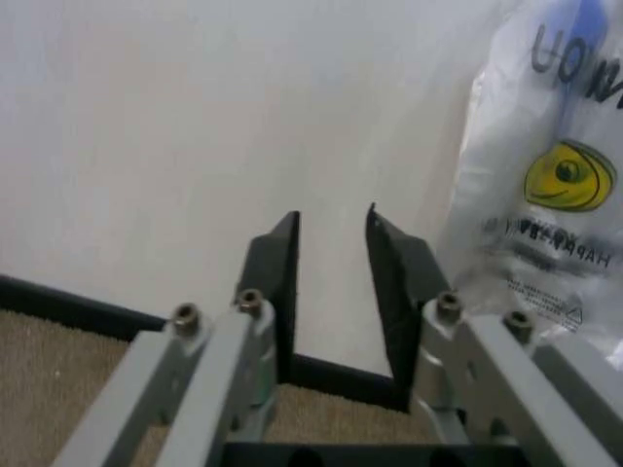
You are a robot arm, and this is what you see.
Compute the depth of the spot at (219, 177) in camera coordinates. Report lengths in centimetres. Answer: Maybe 40.7 centimetres.
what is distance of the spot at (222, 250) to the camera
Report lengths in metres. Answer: Looks like 0.448 metres.
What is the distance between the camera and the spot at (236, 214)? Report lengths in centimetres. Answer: 42.5 centimetres or so.
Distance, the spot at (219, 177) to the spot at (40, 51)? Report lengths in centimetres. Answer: It comes to 22.5 centimetres.
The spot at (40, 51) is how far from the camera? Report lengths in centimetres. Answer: Somewhere near 35.9 centimetres.
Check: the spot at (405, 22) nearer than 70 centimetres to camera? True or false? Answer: True.
